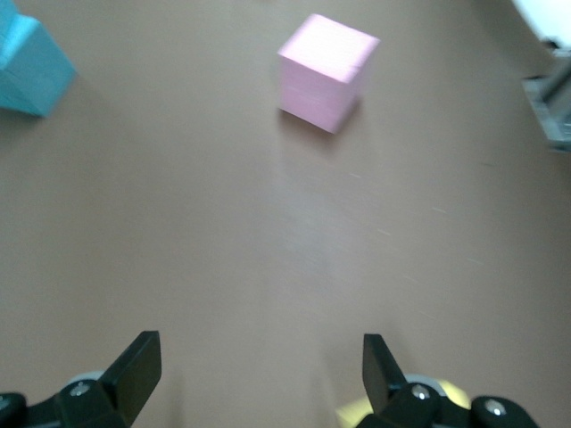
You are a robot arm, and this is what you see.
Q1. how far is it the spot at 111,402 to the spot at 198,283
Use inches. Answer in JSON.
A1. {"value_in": 6.2}

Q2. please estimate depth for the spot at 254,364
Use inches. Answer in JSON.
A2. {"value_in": 9.5}

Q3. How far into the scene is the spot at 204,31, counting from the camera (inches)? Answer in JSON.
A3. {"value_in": 14.9}

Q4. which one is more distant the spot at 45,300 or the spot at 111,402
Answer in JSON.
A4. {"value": "spot at 45,300"}

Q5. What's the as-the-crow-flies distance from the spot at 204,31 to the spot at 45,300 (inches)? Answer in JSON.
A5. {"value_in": 12.1}

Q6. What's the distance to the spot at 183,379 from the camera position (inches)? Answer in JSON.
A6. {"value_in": 9.3}

